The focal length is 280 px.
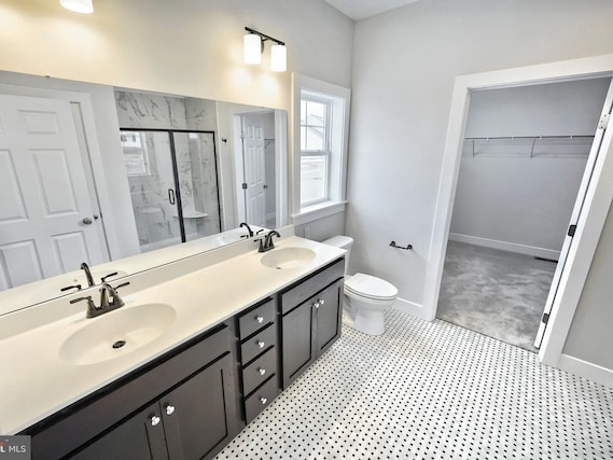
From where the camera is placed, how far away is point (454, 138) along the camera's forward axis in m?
2.16

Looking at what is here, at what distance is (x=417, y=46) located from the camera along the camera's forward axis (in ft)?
7.20

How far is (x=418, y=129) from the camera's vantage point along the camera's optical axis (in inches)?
91.4

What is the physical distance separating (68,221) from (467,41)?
2676 mm

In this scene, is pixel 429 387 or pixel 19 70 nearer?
pixel 19 70

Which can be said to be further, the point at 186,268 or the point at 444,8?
the point at 444,8

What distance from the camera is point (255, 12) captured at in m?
1.71

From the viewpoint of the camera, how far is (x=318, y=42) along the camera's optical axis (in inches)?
85.1

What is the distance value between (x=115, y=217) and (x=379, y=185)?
2.13m

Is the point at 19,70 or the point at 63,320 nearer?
the point at 19,70

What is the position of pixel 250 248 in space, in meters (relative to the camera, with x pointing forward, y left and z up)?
(2.03, 0.42, -0.14)

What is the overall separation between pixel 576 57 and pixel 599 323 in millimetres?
1728

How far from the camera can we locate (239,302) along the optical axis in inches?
53.6

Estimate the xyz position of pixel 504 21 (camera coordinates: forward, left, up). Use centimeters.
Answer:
(185, -130, 138)

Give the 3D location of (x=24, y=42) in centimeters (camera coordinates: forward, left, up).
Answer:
(100, 104, 69)

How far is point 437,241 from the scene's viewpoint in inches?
95.3

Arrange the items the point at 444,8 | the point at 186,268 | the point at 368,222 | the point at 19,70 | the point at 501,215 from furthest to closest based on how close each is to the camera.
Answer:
the point at 501,215 → the point at 368,222 → the point at 444,8 → the point at 186,268 → the point at 19,70

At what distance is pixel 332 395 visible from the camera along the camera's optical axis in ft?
6.03

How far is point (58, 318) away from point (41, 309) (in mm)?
77

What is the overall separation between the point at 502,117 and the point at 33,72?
4922 millimetres

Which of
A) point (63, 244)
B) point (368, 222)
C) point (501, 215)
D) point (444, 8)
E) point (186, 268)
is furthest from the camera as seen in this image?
point (501, 215)

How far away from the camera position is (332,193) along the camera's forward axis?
2.85 meters

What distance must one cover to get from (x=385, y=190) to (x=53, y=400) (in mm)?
2516
